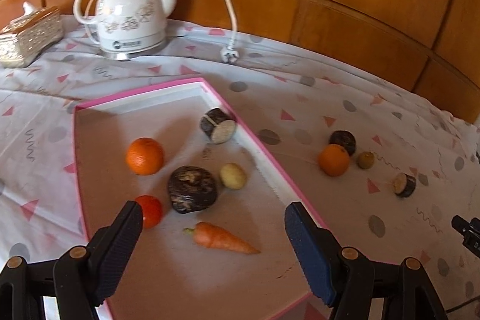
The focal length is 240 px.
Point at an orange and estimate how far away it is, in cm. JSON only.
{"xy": [145, 152], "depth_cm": 21.6}
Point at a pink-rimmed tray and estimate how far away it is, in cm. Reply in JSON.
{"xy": [184, 299], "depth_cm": 15.5}
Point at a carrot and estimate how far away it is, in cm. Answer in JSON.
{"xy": [207, 235], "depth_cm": 18.0}
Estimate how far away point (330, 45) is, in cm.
47.3
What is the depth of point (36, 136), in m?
0.26
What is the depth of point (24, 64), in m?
0.39
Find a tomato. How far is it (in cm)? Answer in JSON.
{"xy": [151, 205], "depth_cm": 18.9}
